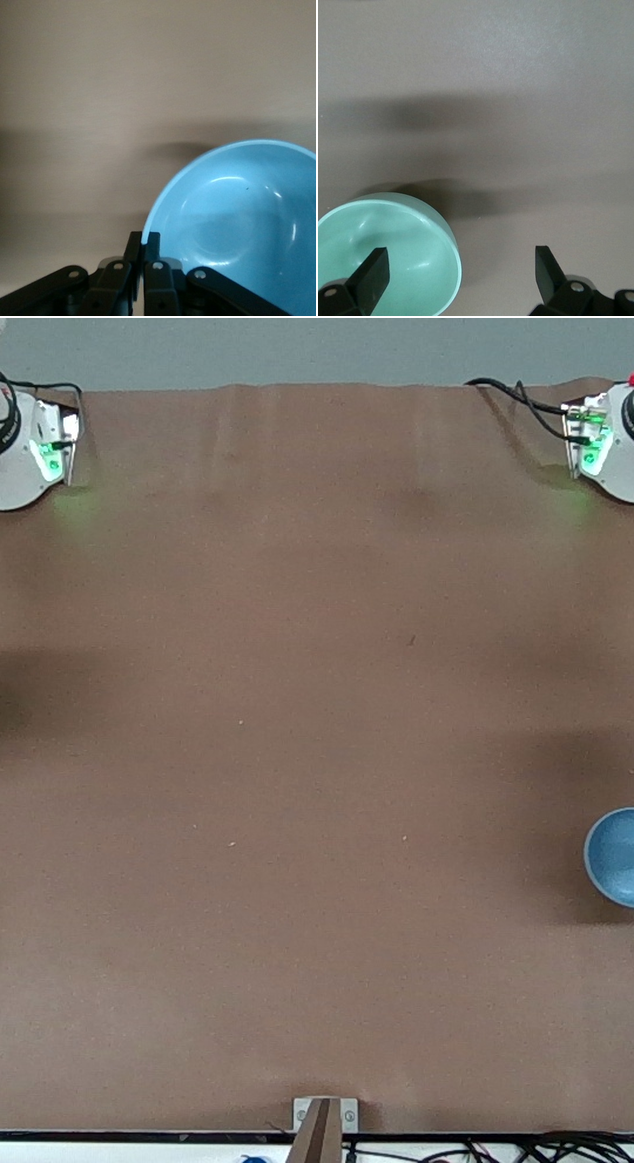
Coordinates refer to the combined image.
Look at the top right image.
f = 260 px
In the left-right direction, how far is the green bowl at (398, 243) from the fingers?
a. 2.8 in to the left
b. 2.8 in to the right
a. 2.8 in to the left
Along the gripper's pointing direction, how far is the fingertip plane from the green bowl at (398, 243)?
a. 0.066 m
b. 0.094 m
b. 0.094 m
